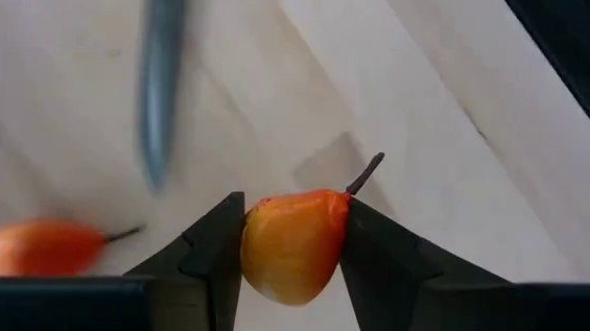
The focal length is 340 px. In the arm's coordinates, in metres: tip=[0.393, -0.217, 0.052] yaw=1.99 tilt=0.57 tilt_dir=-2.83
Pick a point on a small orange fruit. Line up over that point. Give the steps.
Small orange fruit: pixel (293, 245)
Spot straight below the gripper: (289, 215)
Error right in the picture ≈ -0.002 m
Error up in the picture ≈ -0.009 m
Picture right, in the arm's axes = (cos(yaw), sin(yaw)) = (cos(1.99), sin(1.99)) = (-0.407, 0.913)
Picture up, in the arm's axes = (-sin(yaw), cos(yaw)) = (-0.913, -0.407)
Move = error right × picture right + error up × picture up = -0.002 × (-0.407, 0.913) + (-0.009) × (-0.913, -0.407) = (0.009, 0.002) m
Target = tip + move = (0.393, -0.217) + (0.009, 0.002) = (0.402, -0.215) m
Distance to move = √(0.009² + 0.002²) = 0.009 m
Already lined up (within 0.02 m)? 0.009 < 0.02, so yes
